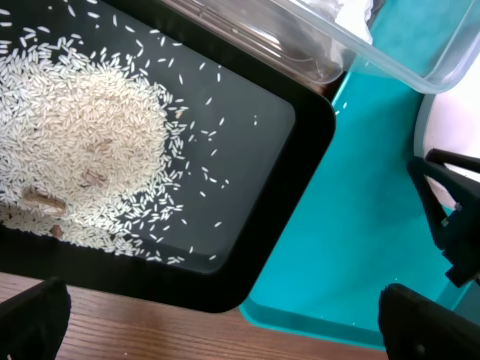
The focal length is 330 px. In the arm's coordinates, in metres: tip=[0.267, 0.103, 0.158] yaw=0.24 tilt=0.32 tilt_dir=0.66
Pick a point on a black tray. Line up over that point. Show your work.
Black tray: pixel (254, 200)
Going straight down, the gripper lands at: (161, 156)
Offset right in the picture ≈ 0.078 m
Offset up in the picture ≈ -0.045 m
Picture right, in the arm's axes = (cos(yaw), sin(yaw)) = (cos(0.24), sin(0.24)) = (0.971, 0.238)
Picture up, in the arm's axes = (-sin(yaw), cos(yaw)) = (-0.238, 0.971)
Move = offset right * picture right + offset up * picture up = 0.078 * (0.971, 0.238) + (-0.045) * (-0.238, 0.971) = (0.086, -0.025) m
Target = tip + move = (0.267, 0.103) + (0.086, -0.025) = (0.353, 0.078) m
Length of the move = sqrt(0.086^2 + (-0.025)^2) = 0.090 m
Lined up already (within 0.02 m)? 0.090 >= 0.02, so no
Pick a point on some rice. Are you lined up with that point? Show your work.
Rice: pixel (69, 140)
Going straight down, the gripper lands at: (161, 156)
Offset right in the picture ≈ -0.062 m
Offset up in the picture ≈ 0.016 m
Picture right, in the arm's axes = (cos(yaw), sin(yaw)) = (cos(0.24), sin(0.24)) = (0.971, 0.238)
Picture up, in the arm's axes = (-sin(yaw), cos(yaw)) = (-0.238, 0.971)
Move = offset right * picture right + offset up * picture up = -0.062 * (0.971, 0.238) + 0.016 * (-0.238, 0.971) = (-0.064, 0.001) m
Target = tip + move = (0.267, 0.103) + (-0.064, 0.001) = (0.203, 0.104) m
Length of the move = sqrt((-0.064)^2 + 0.001^2) = 0.064 m
Lined up (within 0.02 m)? 0.064 >= 0.02, so no
